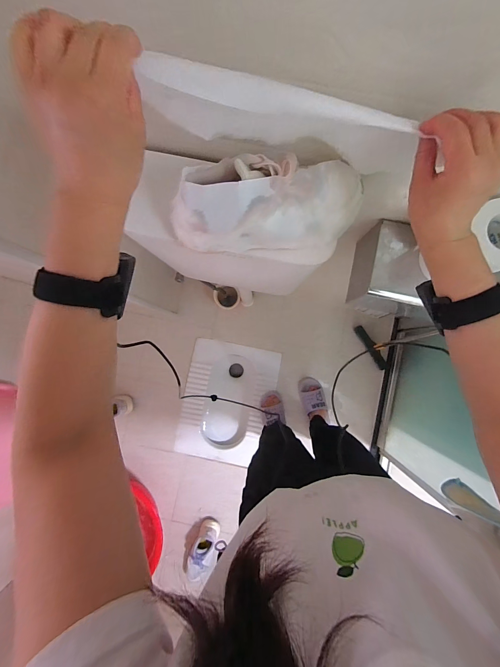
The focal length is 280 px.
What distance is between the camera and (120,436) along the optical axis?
4.202 feet

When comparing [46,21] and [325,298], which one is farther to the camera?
[325,298]

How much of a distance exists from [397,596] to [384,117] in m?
0.371

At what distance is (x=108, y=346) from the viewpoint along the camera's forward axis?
25.9 cm

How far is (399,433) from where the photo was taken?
1145 millimetres

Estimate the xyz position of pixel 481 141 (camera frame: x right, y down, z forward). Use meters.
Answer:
(0.190, -0.157, 0.230)

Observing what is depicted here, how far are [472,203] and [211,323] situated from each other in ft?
3.818

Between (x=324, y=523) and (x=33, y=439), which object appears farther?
(x=324, y=523)

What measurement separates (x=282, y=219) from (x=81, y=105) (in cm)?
21.8

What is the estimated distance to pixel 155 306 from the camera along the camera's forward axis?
125.8cm

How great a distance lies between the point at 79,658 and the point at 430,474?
105.2cm

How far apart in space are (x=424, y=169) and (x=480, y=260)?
10.5 centimetres

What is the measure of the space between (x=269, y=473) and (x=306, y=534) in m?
0.406

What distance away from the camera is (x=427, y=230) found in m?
0.276

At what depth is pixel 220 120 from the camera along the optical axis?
0.290 meters

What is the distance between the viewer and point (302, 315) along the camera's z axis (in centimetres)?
130.4

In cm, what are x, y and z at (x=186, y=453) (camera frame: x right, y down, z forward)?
(-29.9, 56.9, 132.9)

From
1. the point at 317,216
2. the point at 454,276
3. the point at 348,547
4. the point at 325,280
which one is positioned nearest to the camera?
the point at 348,547

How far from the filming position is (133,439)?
130.7cm

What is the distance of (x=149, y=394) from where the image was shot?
136.7 cm

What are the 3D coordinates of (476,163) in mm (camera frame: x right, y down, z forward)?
(184, -138, 228)

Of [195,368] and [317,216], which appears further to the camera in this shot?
[195,368]

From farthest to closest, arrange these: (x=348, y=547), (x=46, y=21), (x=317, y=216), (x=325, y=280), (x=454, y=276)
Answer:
(x=325, y=280) > (x=317, y=216) > (x=454, y=276) > (x=348, y=547) > (x=46, y=21)
